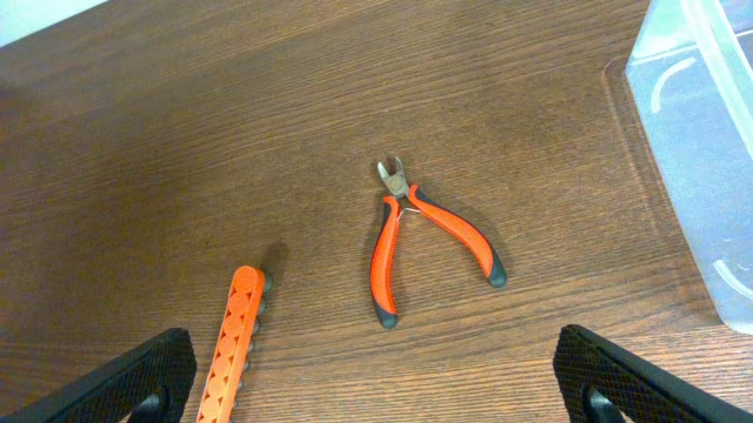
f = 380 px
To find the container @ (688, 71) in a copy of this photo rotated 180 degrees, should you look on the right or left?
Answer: Left
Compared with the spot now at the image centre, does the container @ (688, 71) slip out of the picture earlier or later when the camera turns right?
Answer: Later
